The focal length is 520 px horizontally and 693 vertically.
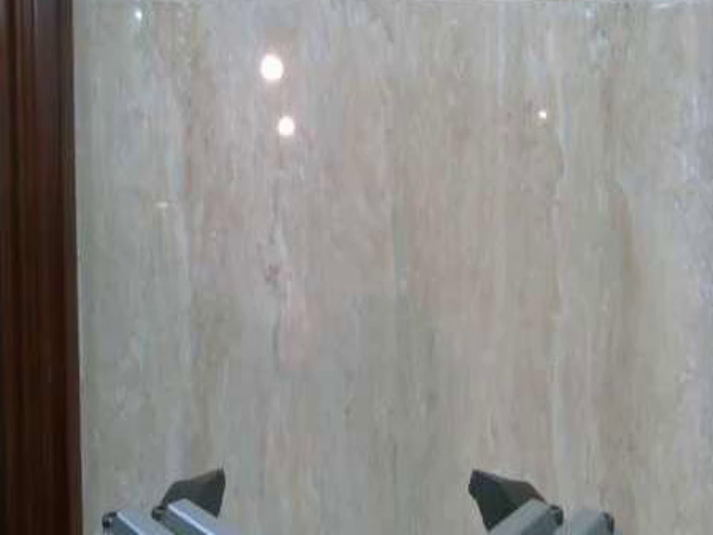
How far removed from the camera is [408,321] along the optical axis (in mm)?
397

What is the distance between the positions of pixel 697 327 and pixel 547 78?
0.614 feet

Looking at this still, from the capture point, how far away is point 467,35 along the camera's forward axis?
1.344 feet

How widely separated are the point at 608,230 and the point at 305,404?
0.26 meters

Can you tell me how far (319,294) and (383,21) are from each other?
0.16 metres

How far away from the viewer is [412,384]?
1.296 ft

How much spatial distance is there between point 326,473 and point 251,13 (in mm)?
269

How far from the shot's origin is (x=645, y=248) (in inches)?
16.32

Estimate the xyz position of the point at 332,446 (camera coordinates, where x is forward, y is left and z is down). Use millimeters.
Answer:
(388, 19, 103)

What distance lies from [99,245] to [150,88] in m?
0.10

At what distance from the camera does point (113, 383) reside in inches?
14.83

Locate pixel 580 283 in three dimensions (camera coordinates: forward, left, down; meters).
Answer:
(0.409, -0.172, 0.010)

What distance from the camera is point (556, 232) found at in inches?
16.11

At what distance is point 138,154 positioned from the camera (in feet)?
1.26

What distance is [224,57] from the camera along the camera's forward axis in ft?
1.29

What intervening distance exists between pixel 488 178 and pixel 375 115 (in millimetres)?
94

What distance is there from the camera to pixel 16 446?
1.149 ft

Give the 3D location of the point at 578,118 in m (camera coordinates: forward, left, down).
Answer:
(0.414, -0.170, -0.085)
